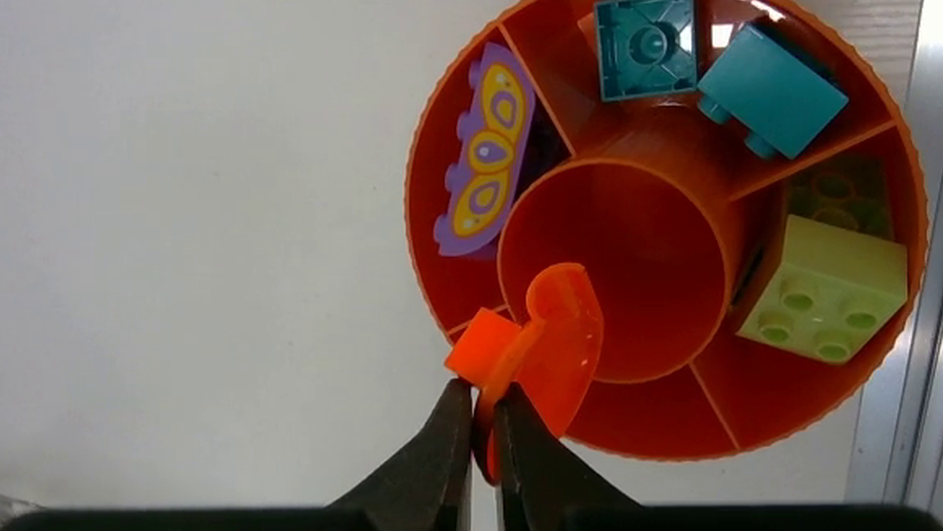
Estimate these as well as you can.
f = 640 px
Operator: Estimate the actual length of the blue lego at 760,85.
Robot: The physical length of the blue lego at 760,85 comes to roughly 3.1cm.
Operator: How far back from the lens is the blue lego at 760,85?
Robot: The depth at the blue lego at 760,85 is 16.0cm.
